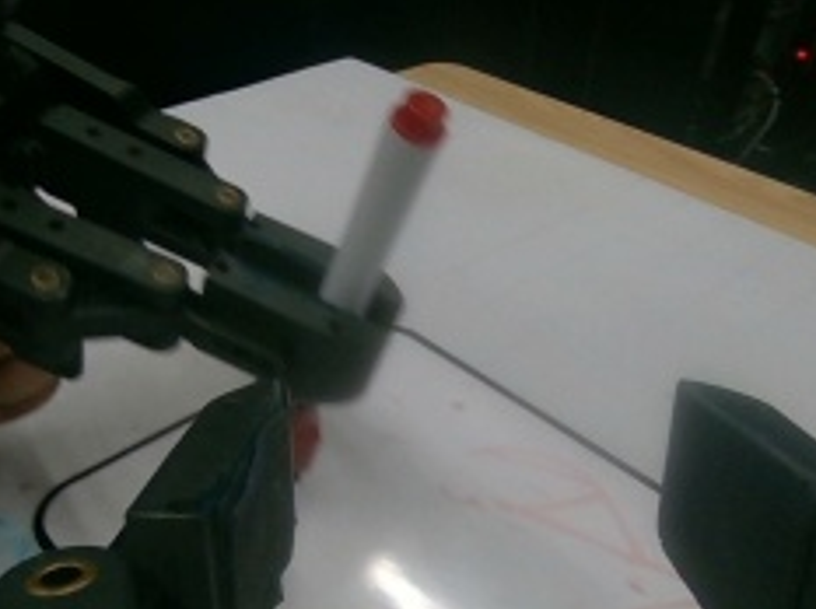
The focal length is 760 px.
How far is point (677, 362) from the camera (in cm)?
31.0
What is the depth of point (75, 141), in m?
0.17
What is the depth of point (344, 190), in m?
0.42
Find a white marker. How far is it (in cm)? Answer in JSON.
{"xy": [411, 134], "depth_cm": 13.9}
